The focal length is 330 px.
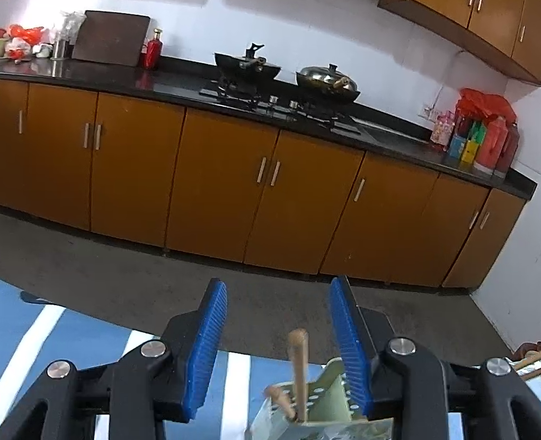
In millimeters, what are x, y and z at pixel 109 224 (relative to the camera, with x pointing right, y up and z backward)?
(-746, -27, -1389)

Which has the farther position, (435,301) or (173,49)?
(435,301)

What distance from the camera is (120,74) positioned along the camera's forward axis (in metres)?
1.272

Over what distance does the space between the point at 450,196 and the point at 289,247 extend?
0.844m

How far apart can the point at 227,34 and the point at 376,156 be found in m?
1.005

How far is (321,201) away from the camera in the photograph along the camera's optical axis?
1413 mm

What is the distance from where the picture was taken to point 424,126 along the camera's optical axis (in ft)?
6.048

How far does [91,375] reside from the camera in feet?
0.237

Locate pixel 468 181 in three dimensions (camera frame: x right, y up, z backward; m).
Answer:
(0.999, 0.185, -1.428)

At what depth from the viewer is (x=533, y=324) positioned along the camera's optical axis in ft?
4.341

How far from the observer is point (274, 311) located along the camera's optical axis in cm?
140.4

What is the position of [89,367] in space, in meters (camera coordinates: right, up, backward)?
(-0.213, -0.175, -0.315)

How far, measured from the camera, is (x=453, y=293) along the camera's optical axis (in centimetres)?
186.5

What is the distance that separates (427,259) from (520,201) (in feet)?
2.298

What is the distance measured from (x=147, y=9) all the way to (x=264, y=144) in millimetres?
1059

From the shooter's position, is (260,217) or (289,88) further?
(289,88)

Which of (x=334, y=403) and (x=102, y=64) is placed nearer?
(x=334, y=403)

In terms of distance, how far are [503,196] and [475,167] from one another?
0.854ft

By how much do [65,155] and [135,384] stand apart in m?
1.461

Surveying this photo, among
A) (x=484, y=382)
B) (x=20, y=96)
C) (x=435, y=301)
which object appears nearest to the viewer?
(x=484, y=382)

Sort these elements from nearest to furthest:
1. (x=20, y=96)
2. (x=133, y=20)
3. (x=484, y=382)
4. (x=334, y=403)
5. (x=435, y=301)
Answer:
(x=484, y=382) → (x=334, y=403) → (x=20, y=96) → (x=133, y=20) → (x=435, y=301)

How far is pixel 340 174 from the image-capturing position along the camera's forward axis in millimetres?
1360

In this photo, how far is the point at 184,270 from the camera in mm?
1472
